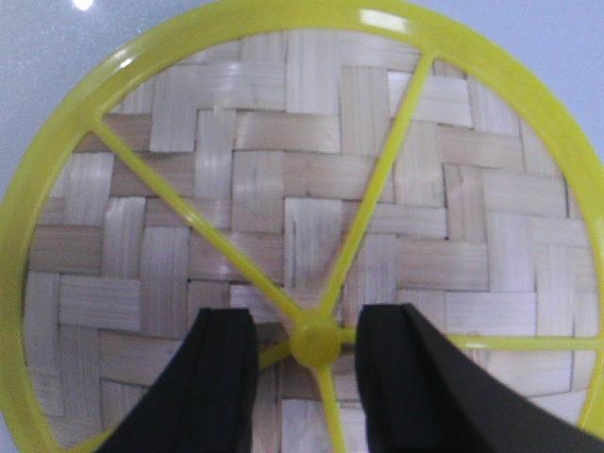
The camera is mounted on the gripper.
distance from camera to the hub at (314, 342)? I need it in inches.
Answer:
5
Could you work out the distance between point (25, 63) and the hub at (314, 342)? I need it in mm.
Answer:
147
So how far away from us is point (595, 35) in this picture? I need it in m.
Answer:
0.18
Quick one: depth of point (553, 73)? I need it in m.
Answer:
0.18
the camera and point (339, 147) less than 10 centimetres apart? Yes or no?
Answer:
no
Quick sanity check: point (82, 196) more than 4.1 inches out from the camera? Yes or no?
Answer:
yes
